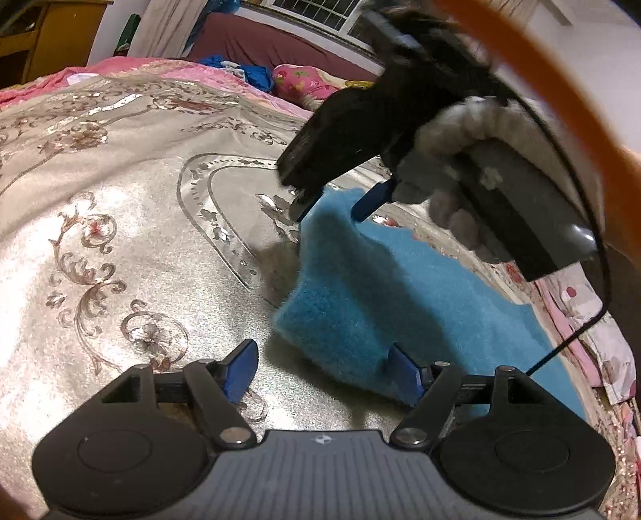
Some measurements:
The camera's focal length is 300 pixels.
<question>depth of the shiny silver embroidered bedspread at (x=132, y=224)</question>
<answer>It's 18.1 centimetres away.</answer>
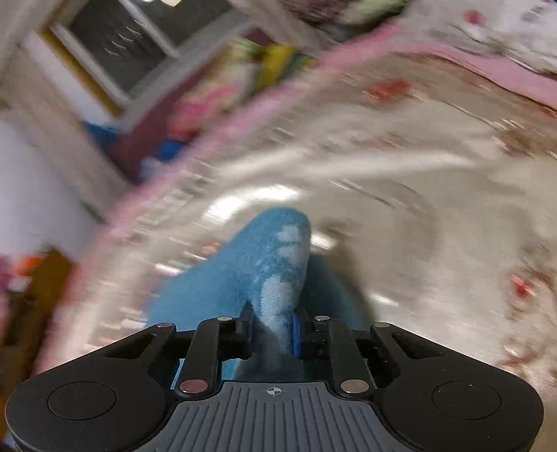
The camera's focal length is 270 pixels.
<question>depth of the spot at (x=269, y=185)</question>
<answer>It's 41.2 centimetres away.</answer>
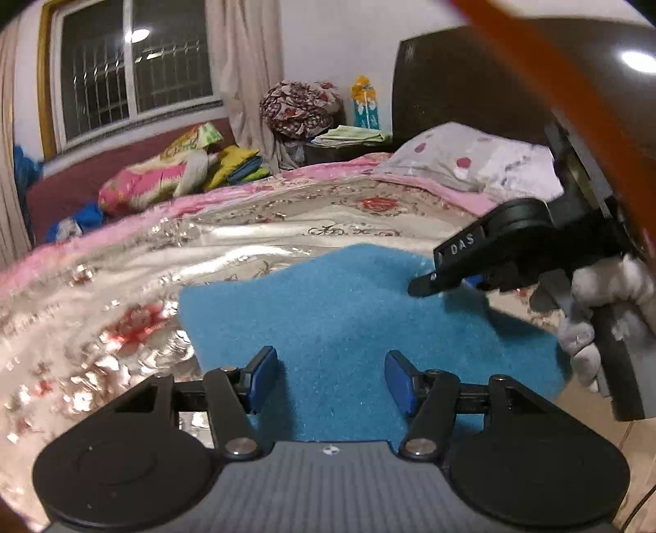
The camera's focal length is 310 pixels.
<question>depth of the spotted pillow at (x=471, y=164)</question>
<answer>It's 65.0 centimetres away.</answer>
